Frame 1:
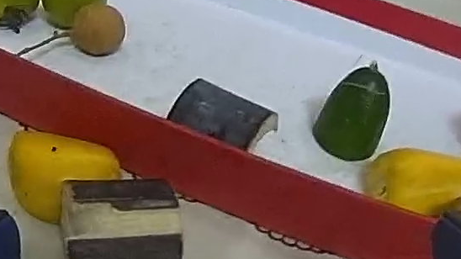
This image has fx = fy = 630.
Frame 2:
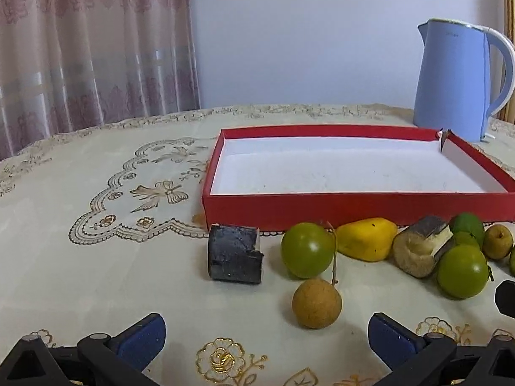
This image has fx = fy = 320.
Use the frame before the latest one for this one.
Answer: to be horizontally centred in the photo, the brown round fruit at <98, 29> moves right.
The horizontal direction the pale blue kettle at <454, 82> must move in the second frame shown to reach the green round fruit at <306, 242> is left.
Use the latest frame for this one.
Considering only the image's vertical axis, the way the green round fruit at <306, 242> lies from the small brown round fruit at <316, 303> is up.
